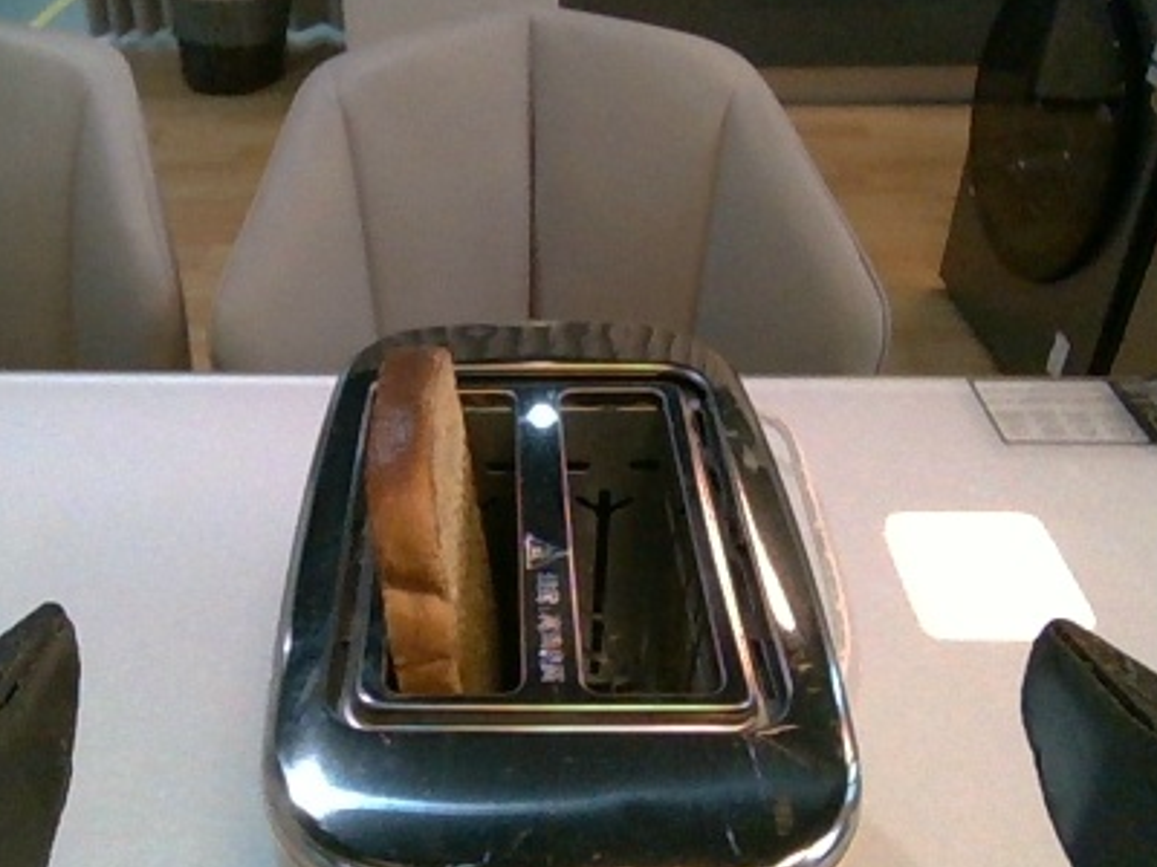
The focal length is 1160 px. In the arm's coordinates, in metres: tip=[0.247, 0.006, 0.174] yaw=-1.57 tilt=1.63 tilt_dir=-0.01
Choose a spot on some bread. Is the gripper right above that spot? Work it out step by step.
Bread: at (420, 527)
Spot straight below the gripper: below the picture
Offset right in the picture ≈ -0.019 m
Offset up in the picture ≈ 0.172 m
Picture right, in the arm's axes = (cos(yaw), sin(yaw)) = (cos(-1.57), sin(-1.57)) = (0.001, -1.000)
Picture up, in the arm's axes = (-sin(yaw), cos(yaw)) = (1.000, 0.001)
Move = offset right × picture right + offset up × picture up = -0.019 × (0.001, -1.000) + 0.172 × (1.000, 0.001) = (0.172, 0.019) m
Target = tip + move = (0.247, 0.006) + (0.172, 0.019) = (0.419, 0.025) m
Distance to move = √(0.172² + 0.019²) = 0.173 m
Lined up (within 0.02 m)? 0.173 ≥ 0.02, so no
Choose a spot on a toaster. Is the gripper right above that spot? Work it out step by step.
Toaster: at (556, 848)
Spot straight below the gripper: below the picture
Offset right in the picture ≈ 0.011 m
Offset up in the picture ≈ 0.104 m
Picture right, in the arm's axes = (cos(yaw), sin(yaw)) = (cos(-1.57), sin(-1.57)) = (0.001, -1.000)
Picture up, in the arm's axes = (-sin(yaw), cos(yaw)) = (1.000, 0.001)
Move = offset right × picture right + offset up × picture up = 0.011 × (0.001, -1.000) + 0.104 × (1.000, 0.001) = (0.104, -0.011) m
Target = tip + move = (0.247, 0.006) + (0.104, -0.011) = (0.351, -0.005) m
Distance to move = √(0.104² + (-0.011)²) = 0.105 m
Lined up (within 0.02 m)? 0.105 ≥ 0.02, so no
